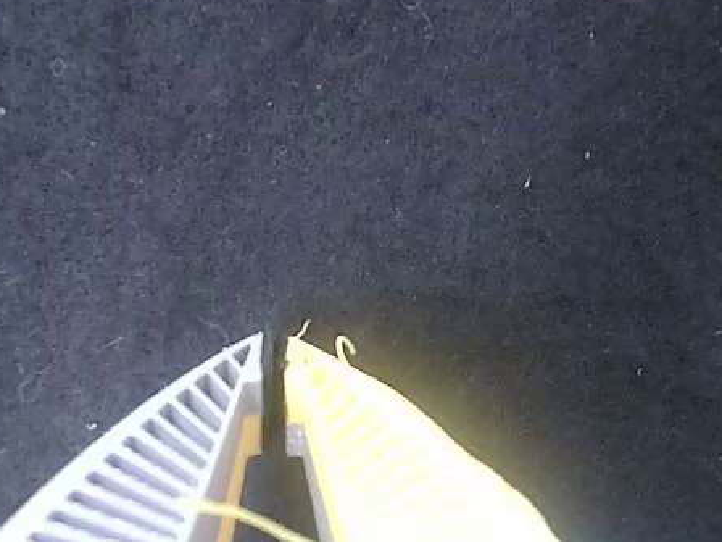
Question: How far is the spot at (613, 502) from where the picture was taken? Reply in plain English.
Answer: In camera coordinates, the spot at (613, 502) has a depth of 5.6 inches.

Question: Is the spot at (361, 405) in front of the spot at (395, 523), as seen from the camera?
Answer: no

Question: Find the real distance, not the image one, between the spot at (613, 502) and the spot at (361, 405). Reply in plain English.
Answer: The actual distance between the spot at (613, 502) and the spot at (361, 405) is close to 2.5 inches.

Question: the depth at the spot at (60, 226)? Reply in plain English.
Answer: The z-distance from the camera to the spot at (60, 226) is 5.5 inches.

